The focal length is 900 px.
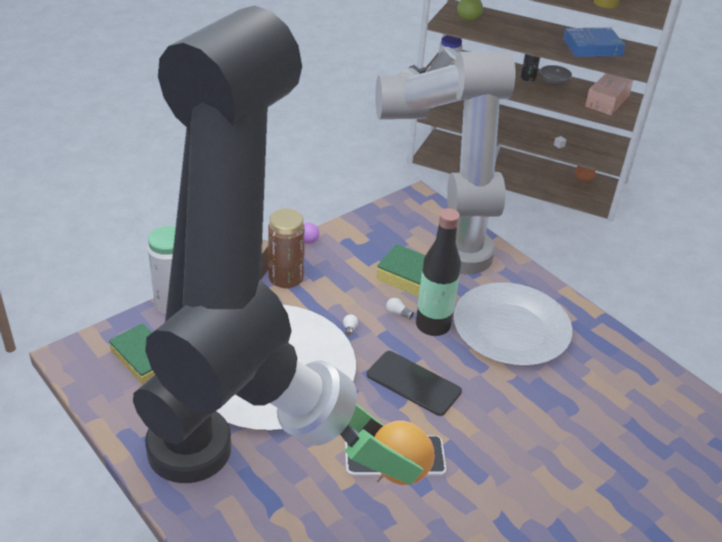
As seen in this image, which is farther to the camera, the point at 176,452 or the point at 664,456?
the point at 664,456

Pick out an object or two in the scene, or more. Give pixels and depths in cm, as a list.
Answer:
- plate (513, 323): 152.1 cm
- ball (310, 232): 163.3 cm
- bulb (399, 308): 150.8 cm
- bottle (439, 278): 141.1 cm

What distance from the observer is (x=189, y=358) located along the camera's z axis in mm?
771

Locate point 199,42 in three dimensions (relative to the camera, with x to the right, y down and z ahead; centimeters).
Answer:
(-14.0, -19.7, 77.5)

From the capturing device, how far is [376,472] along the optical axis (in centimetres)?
126.6

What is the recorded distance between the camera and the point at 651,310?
2693 millimetres

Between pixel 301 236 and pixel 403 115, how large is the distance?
28.7cm

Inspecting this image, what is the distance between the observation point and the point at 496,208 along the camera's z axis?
1.538 metres

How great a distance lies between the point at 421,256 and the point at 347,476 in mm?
472

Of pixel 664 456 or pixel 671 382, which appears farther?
pixel 671 382

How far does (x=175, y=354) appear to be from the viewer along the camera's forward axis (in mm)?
781

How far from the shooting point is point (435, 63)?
181.4cm

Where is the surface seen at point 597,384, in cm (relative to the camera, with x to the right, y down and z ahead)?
(37.8, 18.1, 143.0)

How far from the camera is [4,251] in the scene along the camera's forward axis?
273.4 cm

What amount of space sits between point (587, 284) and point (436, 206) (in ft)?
3.776

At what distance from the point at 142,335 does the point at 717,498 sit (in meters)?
0.892

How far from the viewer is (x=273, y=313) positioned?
32.01 inches

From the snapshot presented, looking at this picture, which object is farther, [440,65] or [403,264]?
[440,65]
